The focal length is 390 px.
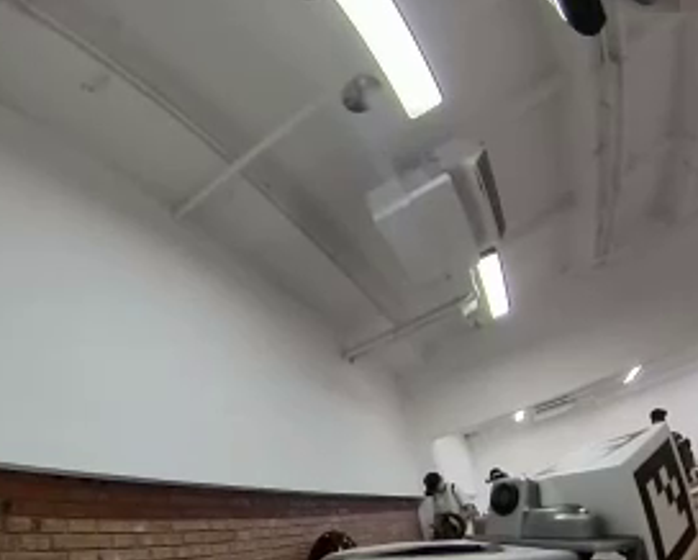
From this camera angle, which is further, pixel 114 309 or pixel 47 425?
pixel 114 309

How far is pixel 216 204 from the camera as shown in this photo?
255.9cm

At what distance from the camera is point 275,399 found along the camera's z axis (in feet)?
7.88

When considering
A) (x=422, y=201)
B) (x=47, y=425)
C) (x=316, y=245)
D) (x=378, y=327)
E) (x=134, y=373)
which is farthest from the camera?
(x=378, y=327)

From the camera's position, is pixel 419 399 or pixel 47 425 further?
pixel 419 399

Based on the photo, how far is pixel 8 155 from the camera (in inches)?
53.99

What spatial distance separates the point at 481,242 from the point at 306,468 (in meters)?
2.05

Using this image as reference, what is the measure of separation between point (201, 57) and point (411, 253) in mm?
1777

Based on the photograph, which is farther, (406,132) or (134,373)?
(406,132)

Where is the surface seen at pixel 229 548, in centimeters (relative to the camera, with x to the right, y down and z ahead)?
(-52.1, 130.9, 152.8)

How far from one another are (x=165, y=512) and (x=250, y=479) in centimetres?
56.2

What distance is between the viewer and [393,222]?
102.22 inches

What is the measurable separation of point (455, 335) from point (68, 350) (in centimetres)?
456.9

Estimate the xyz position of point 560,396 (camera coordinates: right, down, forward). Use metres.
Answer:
(2.515, 1.189, 4.427)

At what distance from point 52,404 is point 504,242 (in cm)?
413.2

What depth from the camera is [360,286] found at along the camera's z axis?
11.832ft

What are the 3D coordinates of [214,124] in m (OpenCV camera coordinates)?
(-0.755, -0.982, 2.317)

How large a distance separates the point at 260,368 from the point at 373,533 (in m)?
1.93

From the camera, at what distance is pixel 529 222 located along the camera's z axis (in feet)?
13.33

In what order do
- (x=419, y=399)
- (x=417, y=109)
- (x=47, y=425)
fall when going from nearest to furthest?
(x=47, y=425)
(x=417, y=109)
(x=419, y=399)

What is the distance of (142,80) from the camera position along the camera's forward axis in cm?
177.6

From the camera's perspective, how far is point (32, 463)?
842mm

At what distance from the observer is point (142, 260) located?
1.87 m
